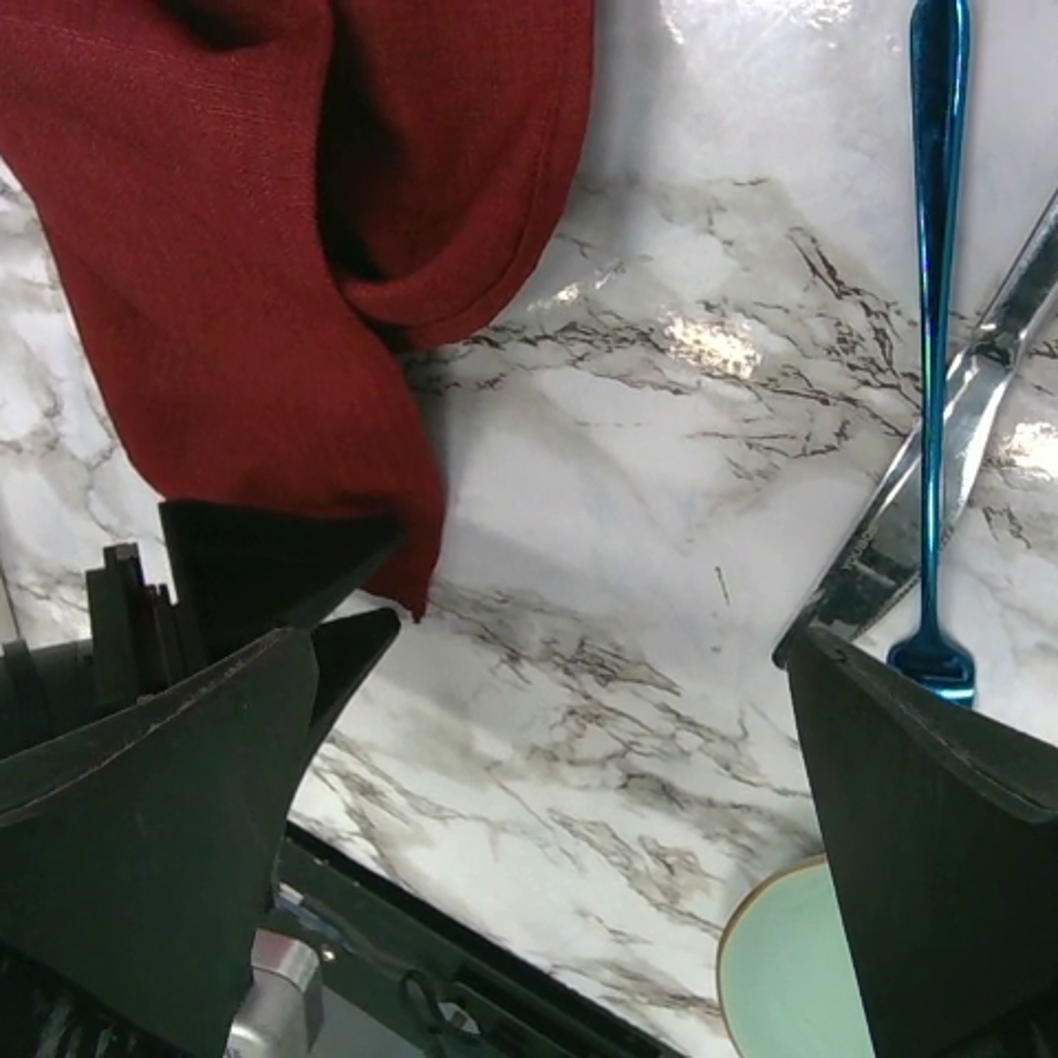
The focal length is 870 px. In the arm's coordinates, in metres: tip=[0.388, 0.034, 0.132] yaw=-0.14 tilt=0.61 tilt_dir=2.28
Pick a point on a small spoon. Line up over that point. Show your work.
Small spoon: pixel (933, 660)
Where the gripper would land: (755, 430)
Error right in the picture ≈ 0.058 m
Error up in the picture ≈ -0.060 m
Picture right, in the arm's axes = (cos(yaw), sin(yaw)) = (cos(-0.14), sin(-0.14)) = (0.990, -0.140)
Picture up, in the arm's axes = (-sin(yaw), cos(yaw)) = (0.140, 0.990)
Move = error right × picture right + error up × picture up = 0.058 × (0.990, -0.140) + (-0.060) × (0.140, 0.990) = (0.049, -0.068) m
Target = tip + move = (0.388, 0.034) + (0.049, -0.068) = (0.437, -0.034) m
Distance to move = √(0.049² + (-0.068)²) = 0.084 m
Lined up before the move (within 0.02 m)? 0.084 ≥ 0.02, so no
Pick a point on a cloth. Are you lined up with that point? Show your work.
Cloth: pixel (292, 192)
Where the gripper would land: (755, 430)
Error right in the picture ≈ -0.104 m
Error up in the picture ≈ 0.063 m
Picture right, in the arm's axes = (cos(yaw), sin(yaw)) = (cos(-0.14), sin(-0.14)) = (0.990, -0.140)
Picture up, in the arm's axes = (-sin(yaw), cos(yaw)) = (0.140, 0.990)
Move = error right × picture right + error up × picture up = -0.104 × (0.990, -0.140) + 0.063 × (0.140, 0.990) = (-0.094, 0.077) m
Target = tip + move = (0.388, 0.034) + (-0.094, 0.077) = (0.294, 0.111) m
Distance to move = √((-0.094)² + 0.077²) = 0.122 m
Lined up (within 0.02 m)? 0.122 ≥ 0.02, so no
